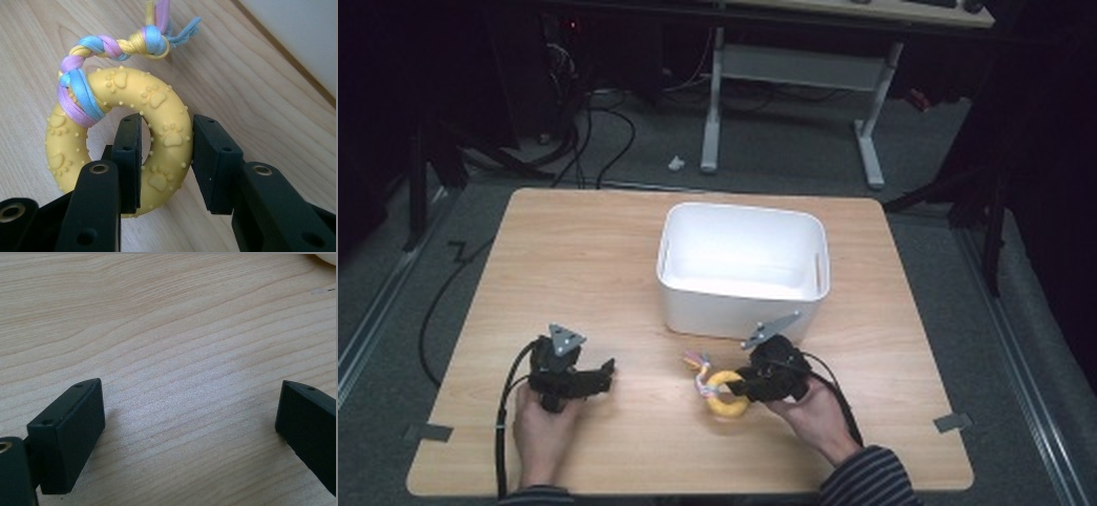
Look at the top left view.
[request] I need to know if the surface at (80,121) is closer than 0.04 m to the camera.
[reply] no
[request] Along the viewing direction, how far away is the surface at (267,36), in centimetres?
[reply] 15.3 cm
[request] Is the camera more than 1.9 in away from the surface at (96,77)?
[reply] yes
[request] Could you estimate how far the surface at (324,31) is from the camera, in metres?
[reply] 0.119 m
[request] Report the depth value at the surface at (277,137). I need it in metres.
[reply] 0.135 m
